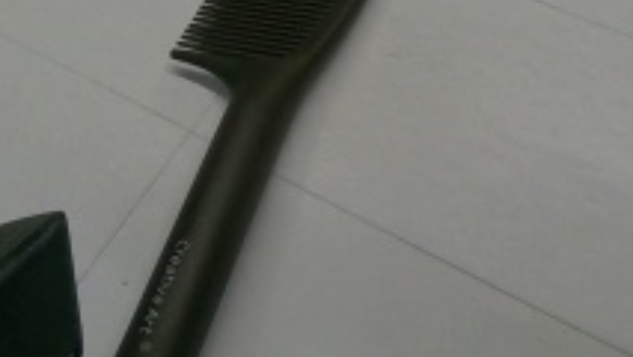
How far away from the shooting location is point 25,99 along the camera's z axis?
0.21 m

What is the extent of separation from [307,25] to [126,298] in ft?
0.32

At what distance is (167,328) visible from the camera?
0.513 feet

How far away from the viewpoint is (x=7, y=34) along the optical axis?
0.22 m

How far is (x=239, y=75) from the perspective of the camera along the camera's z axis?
0.641 feet

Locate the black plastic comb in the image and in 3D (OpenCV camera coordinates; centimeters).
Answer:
(257,99), at (-1.7, -2.3, 18.8)

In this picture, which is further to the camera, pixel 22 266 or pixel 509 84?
pixel 509 84

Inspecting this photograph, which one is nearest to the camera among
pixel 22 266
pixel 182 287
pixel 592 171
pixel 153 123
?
pixel 22 266

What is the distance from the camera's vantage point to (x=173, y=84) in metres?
0.21

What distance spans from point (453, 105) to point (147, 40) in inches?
4.04

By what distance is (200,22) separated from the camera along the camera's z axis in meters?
0.21

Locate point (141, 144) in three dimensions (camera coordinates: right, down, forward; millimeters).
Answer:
(-54, -10, 200)

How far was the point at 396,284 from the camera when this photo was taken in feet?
0.57

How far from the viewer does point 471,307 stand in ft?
0.55

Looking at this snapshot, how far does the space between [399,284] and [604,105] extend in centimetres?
8.2

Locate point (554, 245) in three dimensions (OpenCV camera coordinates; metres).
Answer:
(0.065, 0.018, 0.173)

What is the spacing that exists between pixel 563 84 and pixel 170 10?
130 millimetres
